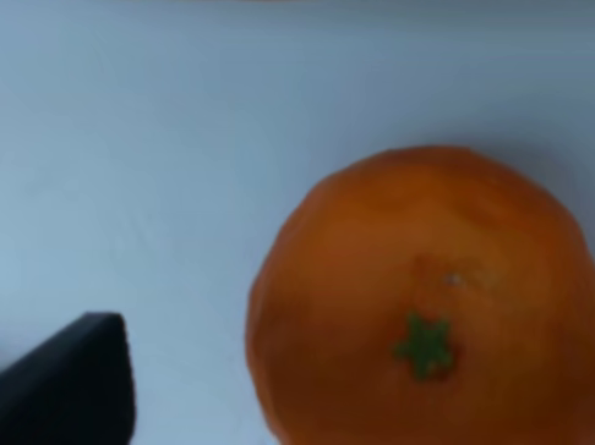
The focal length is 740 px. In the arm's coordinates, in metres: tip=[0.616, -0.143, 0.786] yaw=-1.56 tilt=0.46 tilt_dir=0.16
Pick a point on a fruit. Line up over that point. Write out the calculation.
Fruit: at (434, 307)
Going straight down, the gripper lands at: (421, 328)
Offset right in the picture ≈ 0.002 m
Offset up in the picture ≈ 0.004 m
Picture right, in the arm's axes = (cos(yaw), sin(yaw)) = (cos(-1.56), sin(-1.56)) = (0.011, -1.000)
Picture up, in the arm's axes = (-sin(yaw), cos(yaw)) = (1.000, 0.011)
Move = offset right × picture right + offset up × picture up = 0.002 × (0.011, -1.000) + 0.004 × (1.000, 0.011) = (0.004, -0.002) m
New position = tip + move = (0.616, -0.143) + (0.004, -0.002) = (0.620, -0.145) m
Distance to move = √(0.004² + (-0.002)²) = 0.004 m
Lined up to begin with (within 0.02 m)? 0.004 < 0.02, so yes
